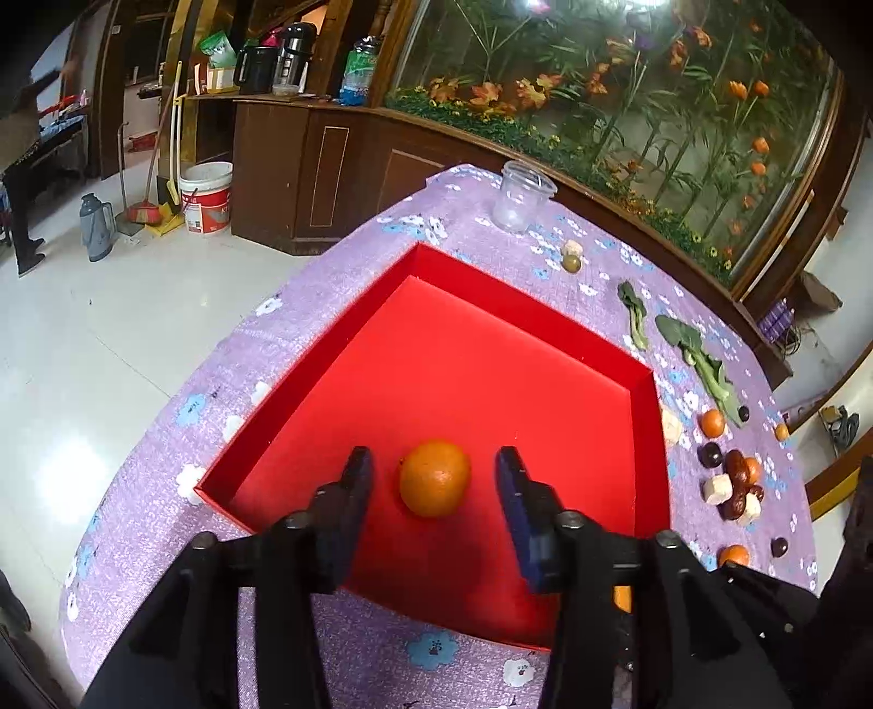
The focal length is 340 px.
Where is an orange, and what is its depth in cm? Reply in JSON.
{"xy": [434, 479], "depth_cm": 12.8}
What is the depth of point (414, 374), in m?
0.210
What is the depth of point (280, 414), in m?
0.150
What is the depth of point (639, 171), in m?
0.988
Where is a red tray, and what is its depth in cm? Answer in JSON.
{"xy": [521, 300], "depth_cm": 26.0}
